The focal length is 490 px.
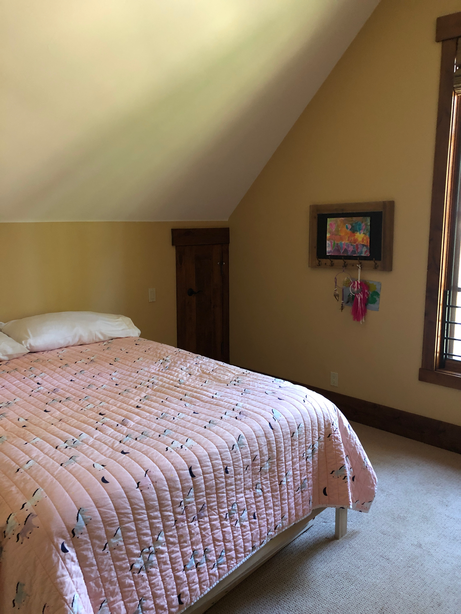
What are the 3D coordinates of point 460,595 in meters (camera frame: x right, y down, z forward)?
(0.90, 1.13, 1.93)

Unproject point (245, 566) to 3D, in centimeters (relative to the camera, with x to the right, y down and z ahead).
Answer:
(5, 97, 184)

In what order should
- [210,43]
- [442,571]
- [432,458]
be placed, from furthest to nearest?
[432,458] > [210,43] > [442,571]

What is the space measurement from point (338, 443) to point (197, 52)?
6.59ft

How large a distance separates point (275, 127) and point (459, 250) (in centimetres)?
153

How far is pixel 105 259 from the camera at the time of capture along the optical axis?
11.5ft

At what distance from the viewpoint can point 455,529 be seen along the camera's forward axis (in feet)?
7.63

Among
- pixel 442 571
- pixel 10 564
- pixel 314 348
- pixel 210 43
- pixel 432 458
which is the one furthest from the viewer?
pixel 314 348

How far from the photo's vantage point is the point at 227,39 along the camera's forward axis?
2.51 m

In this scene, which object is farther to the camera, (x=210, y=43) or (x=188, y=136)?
(x=188, y=136)

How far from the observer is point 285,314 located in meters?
3.91

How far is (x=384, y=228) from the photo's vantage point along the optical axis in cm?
320

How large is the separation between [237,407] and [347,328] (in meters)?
1.72

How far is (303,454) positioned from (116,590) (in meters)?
0.90

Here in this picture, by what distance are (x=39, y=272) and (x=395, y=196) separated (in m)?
2.35

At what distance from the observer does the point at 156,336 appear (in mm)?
3914

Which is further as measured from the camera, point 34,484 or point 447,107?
point 447,107

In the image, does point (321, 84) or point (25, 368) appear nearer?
point (25, 368)

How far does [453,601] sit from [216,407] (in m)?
1.17

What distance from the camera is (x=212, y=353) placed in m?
4.32

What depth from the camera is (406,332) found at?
10.5 ft

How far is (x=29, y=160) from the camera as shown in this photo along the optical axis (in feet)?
8.59

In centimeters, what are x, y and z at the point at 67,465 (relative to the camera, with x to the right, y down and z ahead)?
(-51, 50, 156)
